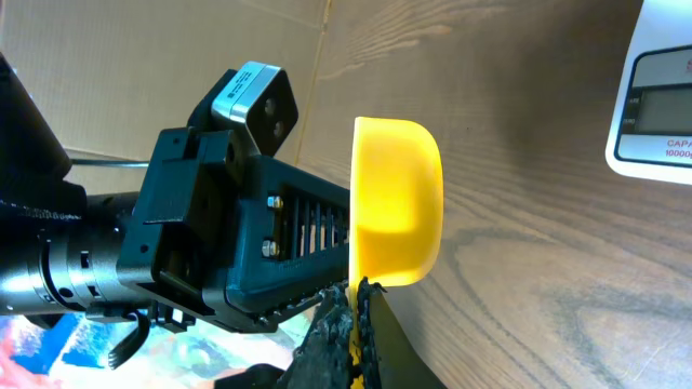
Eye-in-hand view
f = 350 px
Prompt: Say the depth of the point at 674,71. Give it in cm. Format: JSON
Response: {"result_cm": 16.5}

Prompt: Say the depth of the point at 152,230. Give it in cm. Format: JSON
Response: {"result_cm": 11.7}

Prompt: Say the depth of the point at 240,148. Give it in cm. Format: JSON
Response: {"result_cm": 15.3}

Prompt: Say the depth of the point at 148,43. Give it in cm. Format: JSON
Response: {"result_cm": 71.4}

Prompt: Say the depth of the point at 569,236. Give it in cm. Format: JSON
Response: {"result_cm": 21.9}

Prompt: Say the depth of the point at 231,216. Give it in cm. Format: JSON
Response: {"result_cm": 14.5}

